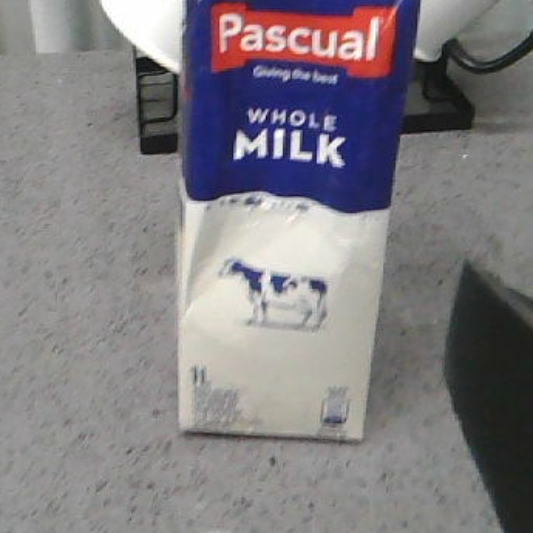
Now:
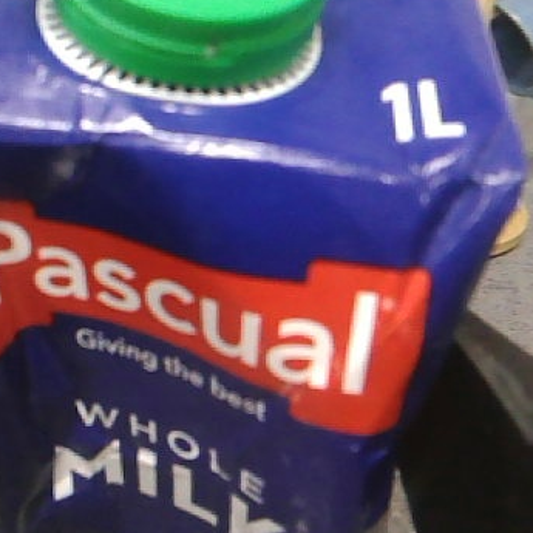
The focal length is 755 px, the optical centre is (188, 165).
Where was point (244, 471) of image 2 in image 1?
moved
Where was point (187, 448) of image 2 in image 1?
moved
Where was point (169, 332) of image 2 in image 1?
moved
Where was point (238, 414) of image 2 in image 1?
moved
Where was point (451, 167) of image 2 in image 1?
moved
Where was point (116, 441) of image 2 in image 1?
moved
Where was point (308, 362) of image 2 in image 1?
moved
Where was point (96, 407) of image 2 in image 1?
moved
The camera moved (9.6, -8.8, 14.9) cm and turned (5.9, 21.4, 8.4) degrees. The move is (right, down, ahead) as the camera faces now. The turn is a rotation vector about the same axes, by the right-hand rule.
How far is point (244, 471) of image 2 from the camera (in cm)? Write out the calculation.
Match in image 1: it moved, so can't triangulate
Depth by eye ≈ 8.4 cm
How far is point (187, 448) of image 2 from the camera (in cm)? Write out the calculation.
Match in image 1: it moved, so can't triangulate
Depth by eye ≈ 8.5 cm
